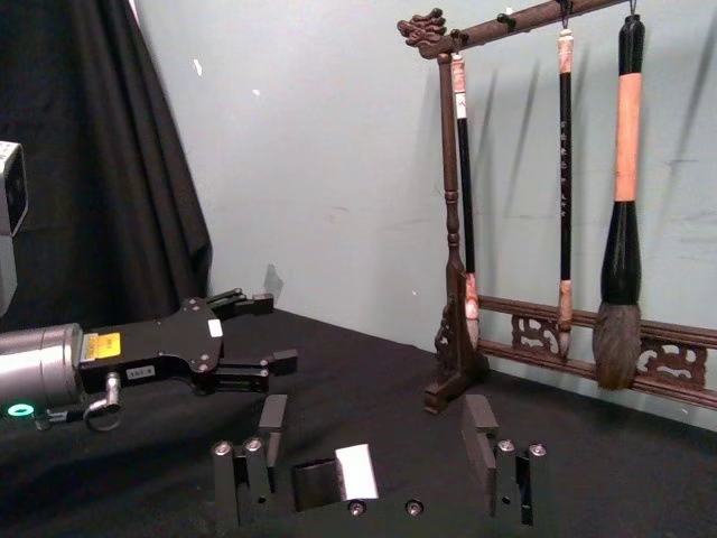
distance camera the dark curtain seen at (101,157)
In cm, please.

Depth: 85.8 cm.

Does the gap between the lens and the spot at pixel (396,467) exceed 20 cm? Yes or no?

yes

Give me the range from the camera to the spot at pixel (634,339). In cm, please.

About 30.7 cm from the camera.

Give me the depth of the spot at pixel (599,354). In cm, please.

32.1 cm from the camera.

